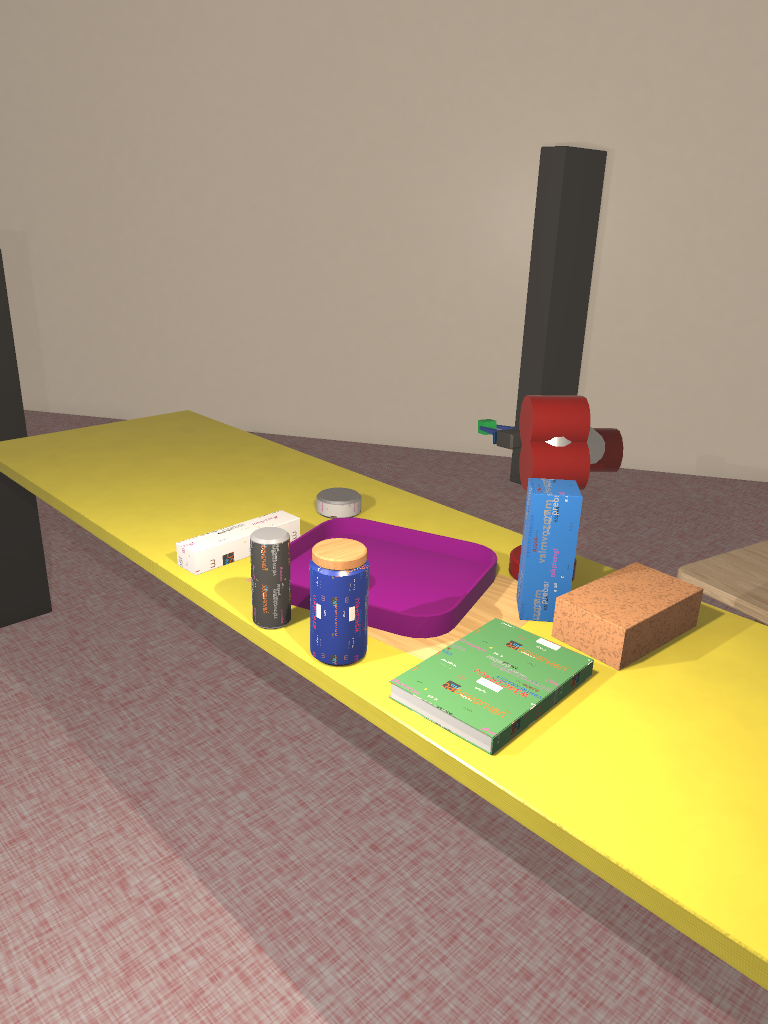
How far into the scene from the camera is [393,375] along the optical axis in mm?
4331

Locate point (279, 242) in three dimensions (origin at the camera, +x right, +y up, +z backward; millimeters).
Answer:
(-563, 1453, -4220)

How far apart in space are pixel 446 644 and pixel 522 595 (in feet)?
0.452

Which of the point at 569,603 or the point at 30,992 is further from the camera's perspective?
the point at 30,992

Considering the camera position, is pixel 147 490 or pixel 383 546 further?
pixel 147 490

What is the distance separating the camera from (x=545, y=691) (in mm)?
916

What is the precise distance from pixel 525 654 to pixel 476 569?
290 mm

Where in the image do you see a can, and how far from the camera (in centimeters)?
[338,503], 144.3 centimeters

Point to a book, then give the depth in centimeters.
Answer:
(491, 683), 92.8 centimeters

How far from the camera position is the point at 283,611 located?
3.507 ft

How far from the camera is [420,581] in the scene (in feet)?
3.999

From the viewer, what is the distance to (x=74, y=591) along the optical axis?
8.918 feet

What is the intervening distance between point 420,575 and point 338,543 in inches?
11.27

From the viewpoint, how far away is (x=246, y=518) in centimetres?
144.7

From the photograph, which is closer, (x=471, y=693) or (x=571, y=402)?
(x=471, y=693)

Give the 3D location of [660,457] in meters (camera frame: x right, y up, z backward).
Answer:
(1.465, 0.289, -4.149)

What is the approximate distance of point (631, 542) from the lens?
3270mm

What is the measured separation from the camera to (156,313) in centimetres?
453.0

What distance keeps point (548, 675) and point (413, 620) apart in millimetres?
199
